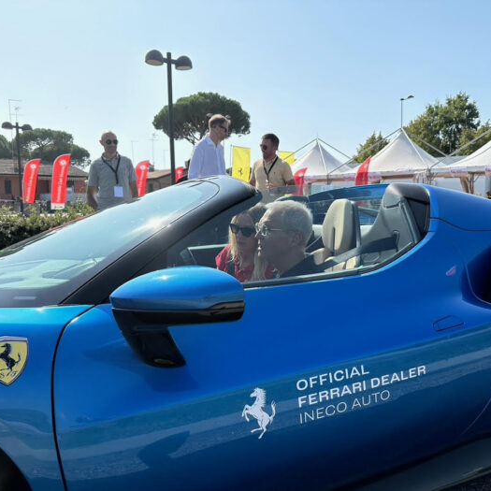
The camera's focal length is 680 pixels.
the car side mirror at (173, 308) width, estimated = 0.24m
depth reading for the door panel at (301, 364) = 1.86m
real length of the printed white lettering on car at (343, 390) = 0.37m
